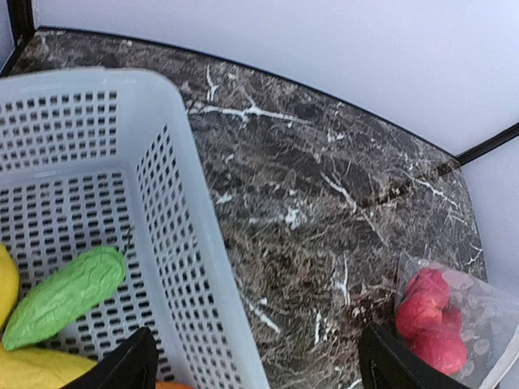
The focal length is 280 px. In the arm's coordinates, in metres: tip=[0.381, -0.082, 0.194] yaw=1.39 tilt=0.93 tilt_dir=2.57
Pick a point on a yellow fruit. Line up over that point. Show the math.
Yellow fruit: at (44, 362)
Spot straight below the gripper: (177, 323)
Offset right in the image ≈ -0.113 m
Offset up in the image ≈ -0.045 m
Image right, in the arm's axes = (cos(yaw), sin(yaw)) = (cos(1.39), sin(1.39)) = (0.180, 0.984)
Image up, in the arm's axes = (-sin(yaw), cos(yaw)) = (-0.984, 0.180)
Move = offset right * image right + offset up * image up = -0.113 * (0.180, 0.984) + (-0.045) * (-0.984, 0.180) = (0.024, -0.119) m
Goal = tip + move = (0.381, -0.082) + (0.024, -0.119) = (0.405, -0.201) m
Length of the move = sqrt(0.024^2 + (-0.119)^2) = 0.121 m
Lined up before the move (within 0.02 m)? 0.121 >= 0.02, so no
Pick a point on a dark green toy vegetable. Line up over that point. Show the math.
Dark green toy vegetable: at (92, 275)
Spot straight below the gripper: (177, 323)
Offset right in the image ≈ -0.075 m
Offset up in the image ≈ 0.032 m
Image right, in the arm's axes = (cos(yaw), sin(yaw)) = (cos(1.39), sin(1.39)) = (0.180, 0.984)
Image up, in the arm's axes = (-sin(yaw), cos(yaw)) = (-0.984, 0.180)
Move = offset right * image right + offset up * image up = -0.075 * (0.180, 0.984) + 0.032 * (-0.984, 0.180) = (-0.045, -0.068) m
Goal = tip + move = (0.381, -0.082) + (-0.045, -0.068) = (0.336, -0.150) m
Length of the move = sqrt((-0.045)^2 + (-0.068)^2) = 0.082 m
Lined up before the move (within 0.02 m)? 0.082 >= 0.02, so no
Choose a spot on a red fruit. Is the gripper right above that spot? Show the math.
Red fruit: at (440, 348)
Spot straight below the gripper: (177, 323)
Offset right in the image ≈ 0.277 m
Offset up in the image ≈ -0.056 m
Image right, in the arm's axes = (cos(yaw), sin(yaw)) = (cos(1.39), sin(1.39)) = (0.180, 0.984)
Image up, in the arm's axes = (-sin(yaw), cos(yaw)) = (-0.984, 0.180)
Move = offset right * image right + offset up * image up = 0.277 * (0.180, 0.984) + (-0.056) * (-0.984, 0.180) = (0.105, 0.262) m
Goal = tip + move = (0.381, -0.082) + (0.105, 0.262) = (0.486, 0.180) m
Length of the move = sqrt(0.105^2 + 0.262^2) = 0.282 m
Lined up (within 0.02 m)? 0.282 >= 0.02, so no
